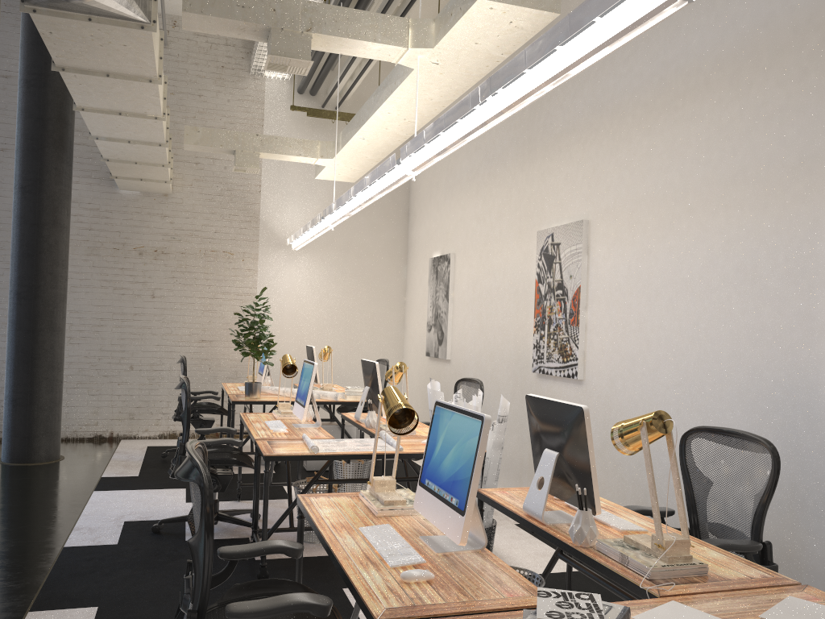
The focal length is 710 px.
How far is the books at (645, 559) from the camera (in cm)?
238.5
